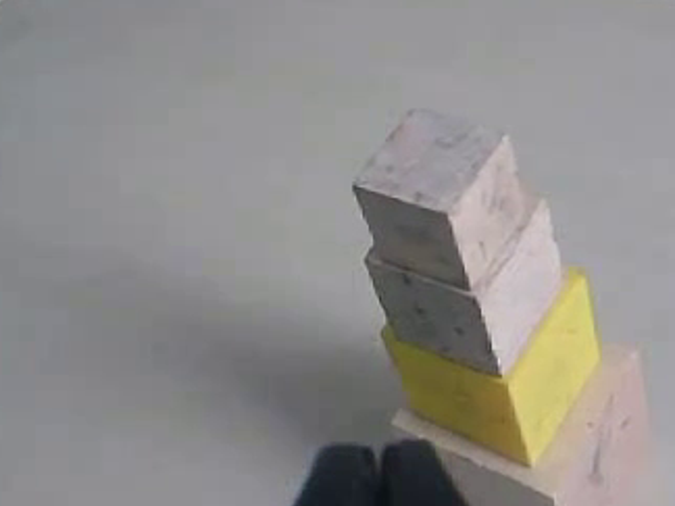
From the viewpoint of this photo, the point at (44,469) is 59.9 cm away.
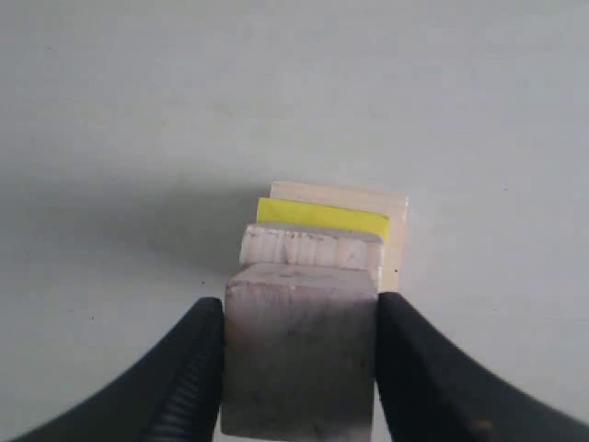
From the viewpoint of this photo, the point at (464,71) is 32.4 cm away.
